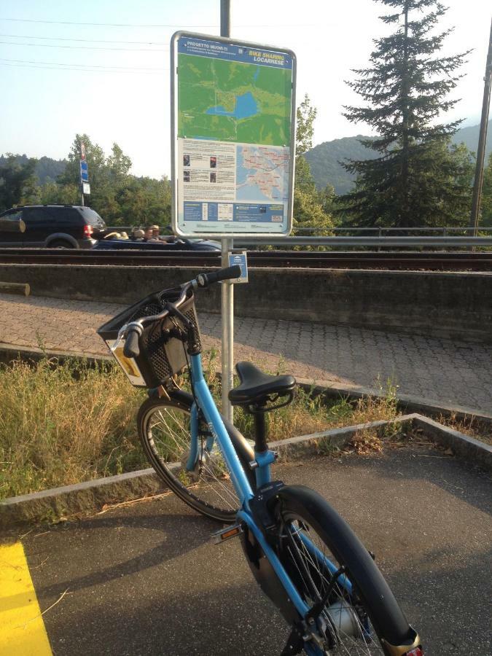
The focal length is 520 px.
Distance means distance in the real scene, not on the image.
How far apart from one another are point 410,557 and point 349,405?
7.53ft

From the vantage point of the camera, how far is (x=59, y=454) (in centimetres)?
371

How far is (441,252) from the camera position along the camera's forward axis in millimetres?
15914

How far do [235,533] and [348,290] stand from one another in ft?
21.5

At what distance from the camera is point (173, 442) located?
3.40 m

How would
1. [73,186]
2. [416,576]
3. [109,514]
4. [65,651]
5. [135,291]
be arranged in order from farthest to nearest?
[73,186]
[135,291]
[109,514]
[416,576]
[65,651]

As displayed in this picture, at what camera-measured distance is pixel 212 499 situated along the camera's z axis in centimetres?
332

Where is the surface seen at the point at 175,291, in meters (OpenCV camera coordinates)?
(-0.39, -0.20, 2.85)

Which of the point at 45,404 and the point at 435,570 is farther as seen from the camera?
the point at 45,404

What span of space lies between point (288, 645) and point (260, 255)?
477 inches

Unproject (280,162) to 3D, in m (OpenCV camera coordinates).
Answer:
(0.24, -1.18, 3.71)

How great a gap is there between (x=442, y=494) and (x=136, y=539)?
1993 mm

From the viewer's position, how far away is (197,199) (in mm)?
3467

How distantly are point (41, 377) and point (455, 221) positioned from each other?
33.9m

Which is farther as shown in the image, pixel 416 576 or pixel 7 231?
pixel 7 231

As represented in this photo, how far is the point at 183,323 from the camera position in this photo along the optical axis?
2.63 meters

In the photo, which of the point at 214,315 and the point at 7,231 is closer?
the point at 214,315

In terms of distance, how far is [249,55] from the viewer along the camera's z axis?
137 inches

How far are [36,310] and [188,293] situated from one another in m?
6.86

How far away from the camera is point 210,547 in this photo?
2.92m

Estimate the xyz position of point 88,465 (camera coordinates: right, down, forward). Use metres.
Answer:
(-1.10, 0.96, 3.63)

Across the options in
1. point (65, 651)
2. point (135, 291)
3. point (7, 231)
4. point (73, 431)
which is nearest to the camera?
point (65, 651)

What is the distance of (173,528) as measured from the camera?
308cm
